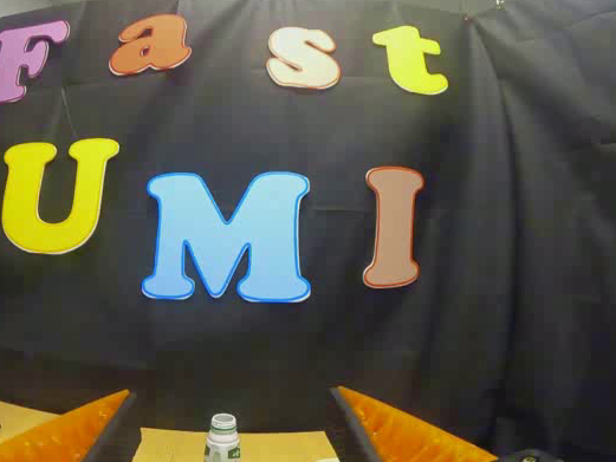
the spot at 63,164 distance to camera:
75.1 cm
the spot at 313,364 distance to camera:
78.9 cm
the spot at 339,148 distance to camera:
84.8 cm
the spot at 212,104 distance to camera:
81.6 cm
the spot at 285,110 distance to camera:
84.0 cm
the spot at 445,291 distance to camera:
84.2 cm
